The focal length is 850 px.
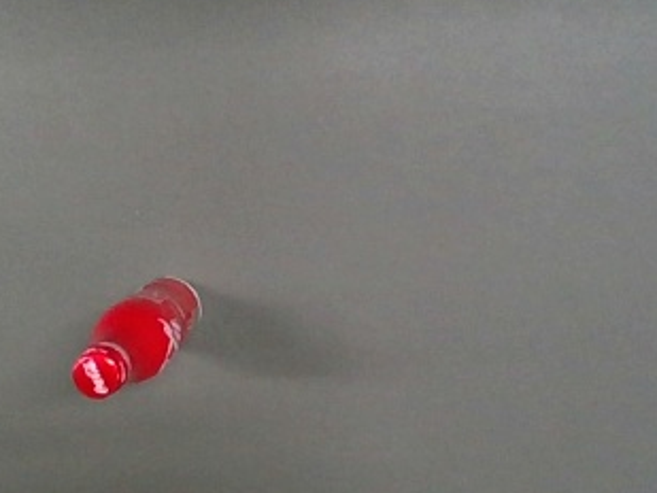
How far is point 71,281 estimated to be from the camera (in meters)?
0.623

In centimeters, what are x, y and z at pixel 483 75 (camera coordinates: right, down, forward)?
(11.0, -12.1, 59.8)

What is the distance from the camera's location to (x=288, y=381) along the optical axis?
2.067 ft

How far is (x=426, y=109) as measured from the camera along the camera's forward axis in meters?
0.603

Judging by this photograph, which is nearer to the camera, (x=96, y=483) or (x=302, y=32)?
(x=302, y=32)

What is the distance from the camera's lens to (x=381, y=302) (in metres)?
0.622

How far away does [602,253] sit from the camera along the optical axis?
0.615m

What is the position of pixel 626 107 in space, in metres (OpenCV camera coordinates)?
(0.209, -0.098, 0.600)

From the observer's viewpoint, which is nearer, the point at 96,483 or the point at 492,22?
the point at 492,22

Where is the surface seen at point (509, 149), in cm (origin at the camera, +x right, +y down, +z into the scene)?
(12.9, -6.9, 60.5)

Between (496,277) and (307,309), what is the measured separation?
140 mm

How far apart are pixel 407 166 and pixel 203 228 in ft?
0.508

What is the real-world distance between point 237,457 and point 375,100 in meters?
0.287

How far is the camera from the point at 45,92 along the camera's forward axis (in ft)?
1.983

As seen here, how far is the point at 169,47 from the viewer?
599mm

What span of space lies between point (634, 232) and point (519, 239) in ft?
0.267

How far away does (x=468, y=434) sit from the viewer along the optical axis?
0.637 meters

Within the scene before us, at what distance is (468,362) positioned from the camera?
2.061 ft

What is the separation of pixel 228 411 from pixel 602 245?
0.301 meters

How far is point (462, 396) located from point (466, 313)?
0.063 meters
